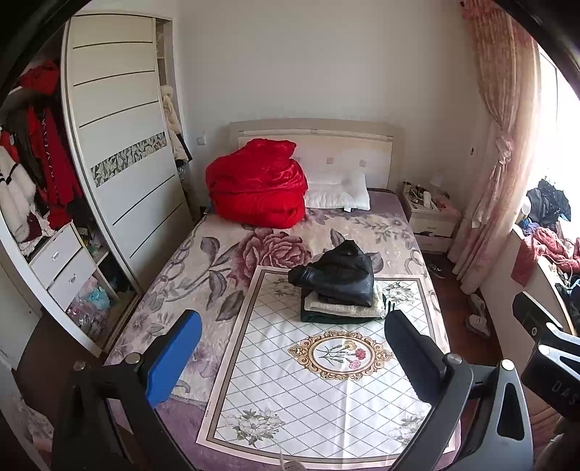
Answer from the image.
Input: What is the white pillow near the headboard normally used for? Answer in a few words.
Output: Resting the head while sleeping
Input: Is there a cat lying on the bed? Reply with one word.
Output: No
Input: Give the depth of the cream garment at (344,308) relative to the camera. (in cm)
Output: roughly 79.7 centimeters
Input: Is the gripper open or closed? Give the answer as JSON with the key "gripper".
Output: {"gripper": "open"}
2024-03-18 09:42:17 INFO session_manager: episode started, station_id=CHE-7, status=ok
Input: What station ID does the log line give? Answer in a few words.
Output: CHE-7
